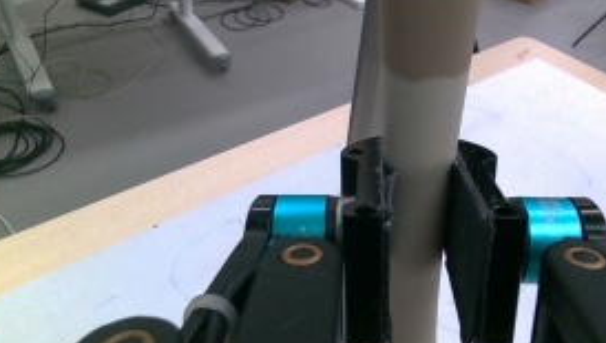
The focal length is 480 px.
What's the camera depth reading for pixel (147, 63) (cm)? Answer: 185.8 centimetres
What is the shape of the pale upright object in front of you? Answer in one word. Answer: Cylindrical
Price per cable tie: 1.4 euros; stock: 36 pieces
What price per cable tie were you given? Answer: 1.4 euros
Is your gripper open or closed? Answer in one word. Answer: Open
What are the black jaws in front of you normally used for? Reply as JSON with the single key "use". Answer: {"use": "gripping objects"}
